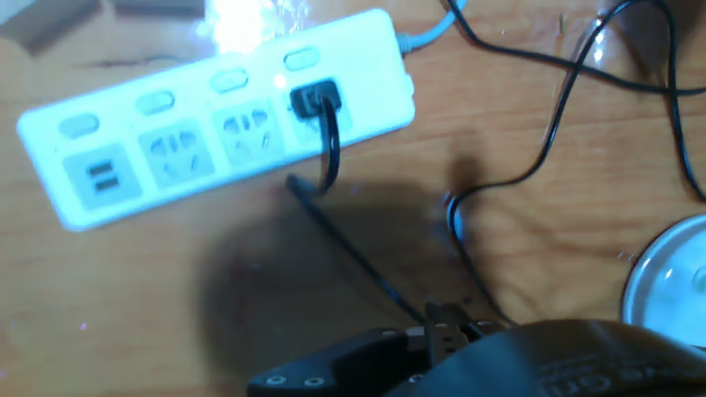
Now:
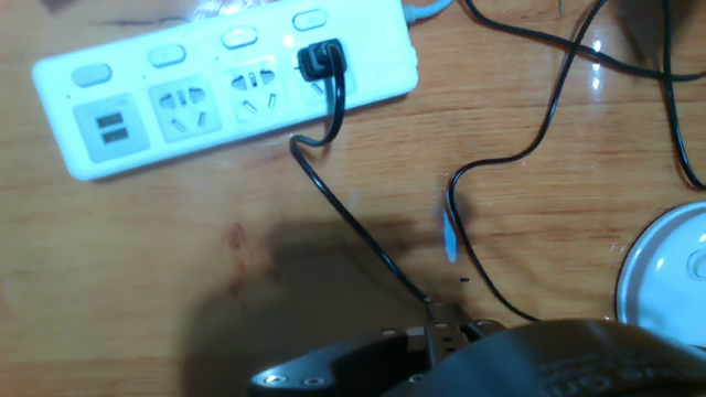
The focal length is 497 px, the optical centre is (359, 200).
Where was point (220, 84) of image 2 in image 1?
[211, 128]
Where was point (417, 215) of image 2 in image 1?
[418, 241]
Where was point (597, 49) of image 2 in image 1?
[600, 67]
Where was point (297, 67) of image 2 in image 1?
[290, 108]
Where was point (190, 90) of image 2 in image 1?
[181, 136]
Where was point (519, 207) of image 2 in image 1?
[521, 230]
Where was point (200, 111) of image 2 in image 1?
[192, 155]
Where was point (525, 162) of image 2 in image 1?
[527, 184]
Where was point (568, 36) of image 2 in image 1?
[570, 56]
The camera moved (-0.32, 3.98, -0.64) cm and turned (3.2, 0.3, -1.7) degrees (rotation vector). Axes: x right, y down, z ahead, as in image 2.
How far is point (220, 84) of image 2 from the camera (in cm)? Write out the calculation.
Same point in image 1: (211, 128)
Lens distortion: small
With the camera's turn undone = (211, 128) rotated by (-3.2, -0.3, 1.7) degrees = (211, 152)
Disparity in y = 152 - 84 = 68 px
Pixels from centre = 152 - 200 = -48 px
Depth = (focal length * move down - pixels from centre * move ahead) / disparity = (497 * 3.98 - (-48) * (-0.64)) / 68 = (1978.06 - 30.72) / 68 = 1947.34 / 68 = 28.6 cm
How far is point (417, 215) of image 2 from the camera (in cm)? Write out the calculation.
Same point in image 1: (418, 241)
Lens distortion: small
With the camera's turn undone = (418, 241) rotated by (-3.2, -0.3, 1.7) degrees = (414, 271)
Disparity in y = 271 - 215 = 56 px
Pixels from centre = 271 - 200 = 71 px
Depth = (focal length * move down - pixels from centre * move ahead) / disparity = (497 * 3.98 - 71 * (-0.64)) / 56 = (1978.06 - (-45.44)) / 56 = 2023.5 / 56 = 36.1 cm
